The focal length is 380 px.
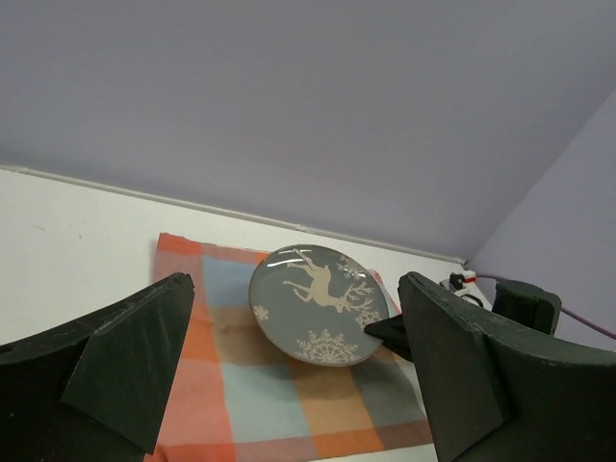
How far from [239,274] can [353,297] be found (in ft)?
0.652

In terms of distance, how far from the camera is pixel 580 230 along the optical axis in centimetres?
84.6

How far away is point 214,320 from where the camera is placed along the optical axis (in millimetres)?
543

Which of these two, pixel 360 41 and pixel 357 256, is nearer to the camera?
pixel 360 41

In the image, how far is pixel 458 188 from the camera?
921 millimetres

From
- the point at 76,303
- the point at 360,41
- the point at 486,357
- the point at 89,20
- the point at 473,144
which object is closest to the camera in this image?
the point at 486,357

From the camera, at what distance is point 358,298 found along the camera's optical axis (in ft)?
1.949

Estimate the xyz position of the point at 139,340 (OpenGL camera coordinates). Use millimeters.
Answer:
(-48, -29, -104)

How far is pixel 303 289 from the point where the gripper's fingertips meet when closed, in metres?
0.434

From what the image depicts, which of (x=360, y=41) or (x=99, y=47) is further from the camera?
(x=360, y=41)

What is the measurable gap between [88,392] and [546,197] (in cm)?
106.7

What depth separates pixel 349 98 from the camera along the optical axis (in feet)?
2.347

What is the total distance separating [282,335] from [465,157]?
62.5cm

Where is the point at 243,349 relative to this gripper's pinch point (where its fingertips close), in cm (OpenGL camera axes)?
(-8.8, -14.2, -37.5)

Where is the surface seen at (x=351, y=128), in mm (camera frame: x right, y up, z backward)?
(83, 217, -756)

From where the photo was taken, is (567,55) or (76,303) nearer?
(76,303)

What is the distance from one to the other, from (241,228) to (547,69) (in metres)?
0.710

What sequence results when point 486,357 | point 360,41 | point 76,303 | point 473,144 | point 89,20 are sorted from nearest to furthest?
1. point 486,357
2. point 76,303
3. point 89,20
4. point 360,41
5. point 473,144

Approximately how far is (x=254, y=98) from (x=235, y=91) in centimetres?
3.6

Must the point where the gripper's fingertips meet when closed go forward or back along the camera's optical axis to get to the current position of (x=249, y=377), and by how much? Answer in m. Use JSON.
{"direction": "forward", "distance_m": 0.346}

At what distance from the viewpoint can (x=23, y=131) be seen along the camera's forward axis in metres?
0.623

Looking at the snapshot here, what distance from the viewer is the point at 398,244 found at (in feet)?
3.279

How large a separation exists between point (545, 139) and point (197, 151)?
31.21 inches

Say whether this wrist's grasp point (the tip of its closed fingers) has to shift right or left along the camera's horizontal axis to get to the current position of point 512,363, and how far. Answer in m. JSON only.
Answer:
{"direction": "right", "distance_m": 0.043}

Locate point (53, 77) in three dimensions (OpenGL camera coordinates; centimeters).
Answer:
(-40.3, 24.9, -58.4)

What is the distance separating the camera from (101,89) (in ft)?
2.000

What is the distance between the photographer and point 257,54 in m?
0.630
